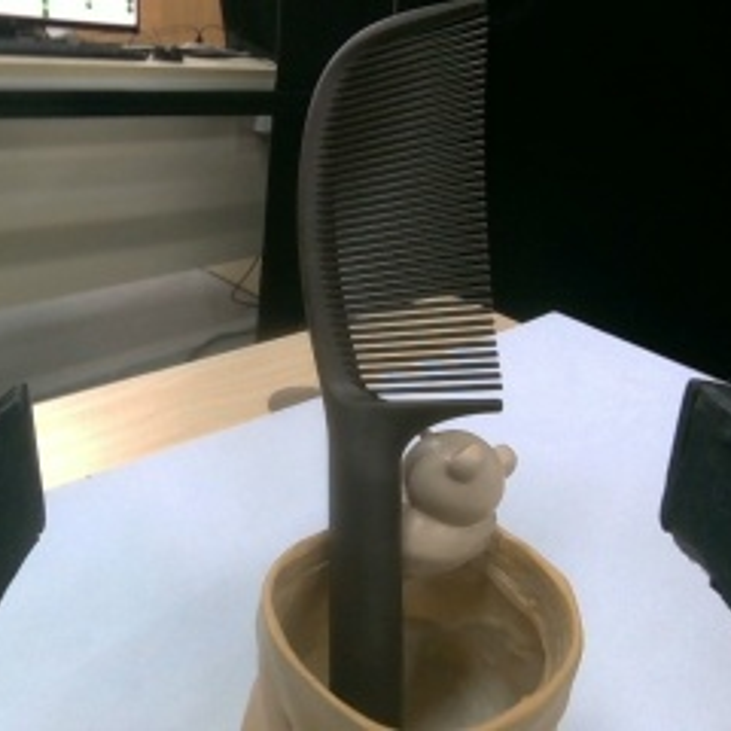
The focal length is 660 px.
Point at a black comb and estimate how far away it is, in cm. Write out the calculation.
Pixel: (394, 144)
Edges: (316, 366), (493, 360)
Size in the image = √((493 - 316)² + (366 - 360)²) = 177 px
True size ≈ 4.3 cm
Depth = focal length · true size / size in the image = 660 · 4.3 / 177 = 16.0 cm
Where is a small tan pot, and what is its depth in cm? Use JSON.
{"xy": [491, 616], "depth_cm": 17.9}
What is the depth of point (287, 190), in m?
1.263
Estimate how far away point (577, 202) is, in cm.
92.4
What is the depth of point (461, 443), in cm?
16.6
